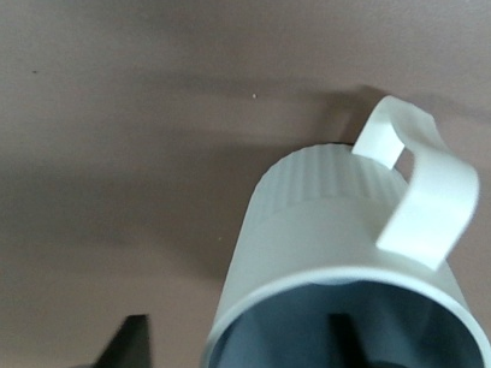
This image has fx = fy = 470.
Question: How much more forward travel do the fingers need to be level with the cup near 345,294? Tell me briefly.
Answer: 45 mm.

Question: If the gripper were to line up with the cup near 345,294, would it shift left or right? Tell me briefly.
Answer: I'm going with right.

